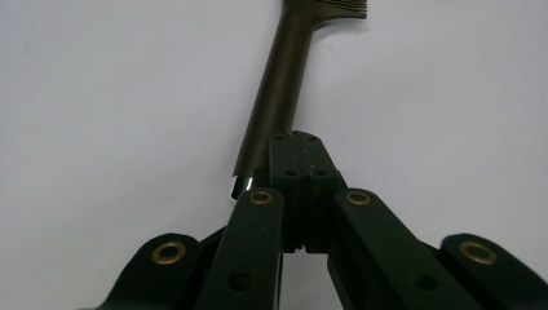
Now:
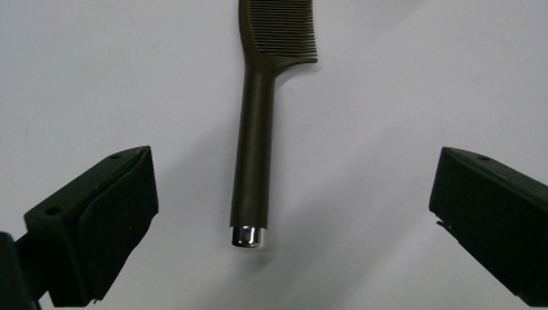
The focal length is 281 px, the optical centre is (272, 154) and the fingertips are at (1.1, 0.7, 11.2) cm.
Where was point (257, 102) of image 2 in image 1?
[290, 46]
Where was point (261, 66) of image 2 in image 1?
[303, 6]
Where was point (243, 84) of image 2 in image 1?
[277, 26]
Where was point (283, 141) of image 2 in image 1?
[312, 99]
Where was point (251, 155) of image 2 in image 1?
[273, 101]
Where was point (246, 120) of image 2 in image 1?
[273, 63]
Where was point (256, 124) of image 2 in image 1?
[285, 69]
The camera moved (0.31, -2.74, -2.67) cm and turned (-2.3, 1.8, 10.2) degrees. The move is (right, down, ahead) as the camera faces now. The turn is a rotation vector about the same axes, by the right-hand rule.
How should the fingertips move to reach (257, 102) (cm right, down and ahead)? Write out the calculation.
Match in image 1: (290, 46)
Lens distortion: small
Without the rotation = (290, 46) rotated by (2.3, -1.8, -10.2) degrees = (261, 32)
Shift in y = 32 - 102 = -70 px
Pixels from centre = 32 - 154 = -122 px
Depth = (focal length · move down - pixels from centre · move ahead) / shift = (281 · (-2.74) - (-122) · (-2.67)) / (-70) = (-769.94 - 325.74) / (-70) = -1095.68 / (-70) = 15.7 cm
Right of the camera = (x - centre x) · depth / focal length = (257 - 272) · 15.7 / 281 = -0.8 cm
Down from the camera = (y - centre y) · depth / focal length = (102 - 154) · 15.7 / 281 = -2.9 cm
From the fingertips = (right, down, depth) - fingertips = (-0.8, -2.9, 15.7) - (1.1, 0.7, 11.2) = (-1.9, -3.6, 4.5) cm
Between the fingers? no
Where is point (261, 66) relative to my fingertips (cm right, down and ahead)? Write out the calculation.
Match in image 1: (303, 6)
Lens distortion: small
Without the rotation = (303, 6) rotated by (2.3, -1.8, -10.2) degrees = (266, -11)
Shift in y = -11 - 66 = -77 px
Pixels from centre = -11 - 154 = -165 px
Depth = (focal length · move down - pixels from centre · move ahead) / shift = (281 · (-2.74) - (-165) · (-2.67)) / (-77) = (-769.94 - 440.55) / (-77) = -1210.49 / (-77) = 15.7 cm
Right of the camera = (x - centre x) · depth / focal length = (261 - 272) · 15.7 / 281 = -0.6 cm
Down from the camera = (y - centre y) · depth / focal length = (66 - 154) · 15.7 / 281 = -4.9 cm
From the fingertips = (right, down, depth) - fingertips = (-0.6, -4.9, 15.7) - (1.1, 0.7, 11.2) = (-1.7, -5.6, 4.5) cm
Between the fingers? no
